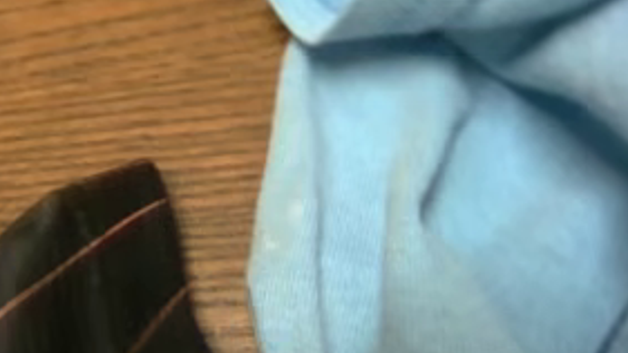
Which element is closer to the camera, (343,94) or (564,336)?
(564,336)

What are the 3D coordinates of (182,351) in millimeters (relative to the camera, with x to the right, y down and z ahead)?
(-22, 29, 117)

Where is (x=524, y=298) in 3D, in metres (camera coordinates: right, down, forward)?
(0.029, 0.018, 0.111)

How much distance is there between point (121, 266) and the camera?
0.399 feet

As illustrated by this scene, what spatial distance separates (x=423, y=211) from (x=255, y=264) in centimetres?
2.9

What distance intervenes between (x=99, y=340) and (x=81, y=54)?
2.85 inches

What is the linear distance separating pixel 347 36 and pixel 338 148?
0.069 feet

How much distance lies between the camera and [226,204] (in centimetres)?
13.9

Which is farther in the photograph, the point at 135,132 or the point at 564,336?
the point at 135,132

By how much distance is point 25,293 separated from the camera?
0.113m

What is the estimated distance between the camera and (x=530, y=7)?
0.121 meters

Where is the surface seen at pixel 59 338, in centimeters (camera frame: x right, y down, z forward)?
(-4.1, 2.6, 11.0)

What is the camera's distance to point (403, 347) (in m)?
0.109

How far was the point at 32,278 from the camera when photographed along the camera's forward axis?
114 mm

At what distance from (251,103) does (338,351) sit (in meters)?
0.059

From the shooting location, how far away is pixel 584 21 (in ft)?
0.381

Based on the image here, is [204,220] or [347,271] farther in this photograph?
[204,220]

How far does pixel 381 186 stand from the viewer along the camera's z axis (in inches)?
4.82

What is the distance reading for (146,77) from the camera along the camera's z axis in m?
0.154
